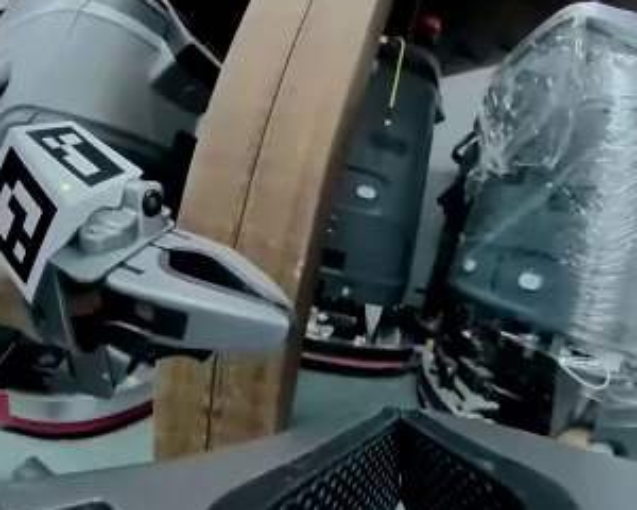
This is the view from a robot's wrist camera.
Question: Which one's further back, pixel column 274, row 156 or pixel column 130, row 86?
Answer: Pixel column 130, row 86 sits farther back.

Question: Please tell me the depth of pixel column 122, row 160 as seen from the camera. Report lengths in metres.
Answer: The camera is 0.22 m from pixel column 122, row 160.

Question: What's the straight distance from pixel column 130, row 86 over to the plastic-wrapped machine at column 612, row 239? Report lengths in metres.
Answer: Best guess: 0.81 m.

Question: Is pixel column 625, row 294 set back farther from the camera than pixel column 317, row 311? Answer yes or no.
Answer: No

